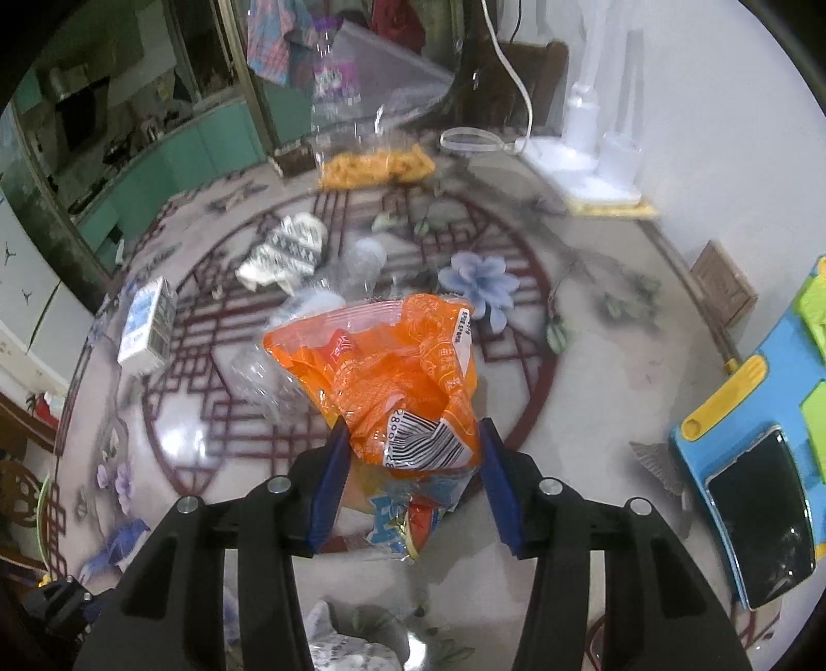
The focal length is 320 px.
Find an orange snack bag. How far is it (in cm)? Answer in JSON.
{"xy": [391, 366], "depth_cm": 12.3}
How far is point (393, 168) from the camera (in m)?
0.371
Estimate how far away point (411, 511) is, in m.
0.116
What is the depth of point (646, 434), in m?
0.191
